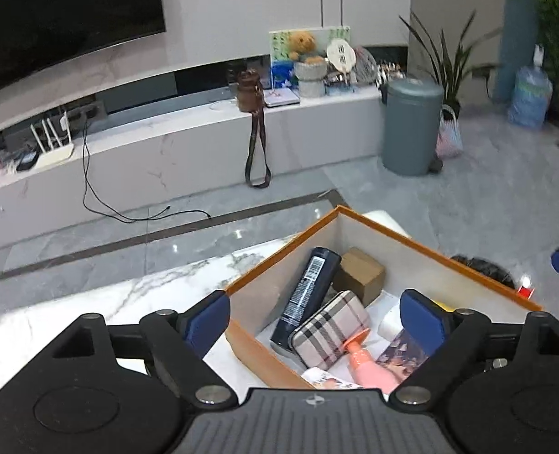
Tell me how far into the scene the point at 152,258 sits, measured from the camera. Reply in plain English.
Measured from the camera, the point at 152,258 is 3.8 ft away.
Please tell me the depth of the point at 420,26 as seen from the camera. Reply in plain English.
The range from the camera to the point at 420,26 is 4.6 ft.
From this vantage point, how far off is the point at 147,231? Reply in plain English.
In this image, the depth of the point at 147,231 is roughly 4.2 ft.
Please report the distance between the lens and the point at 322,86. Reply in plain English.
From the lens, the point at 322,86 is about 4.6 ft away.
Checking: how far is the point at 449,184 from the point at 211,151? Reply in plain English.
Straight-line distance, the point at 449,184 to the point at 211,151: 3.4 ft.
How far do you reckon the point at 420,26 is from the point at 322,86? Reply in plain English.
A string stretched from the point at 420,26 to the point at 322,86 would measure 2.1 ft.
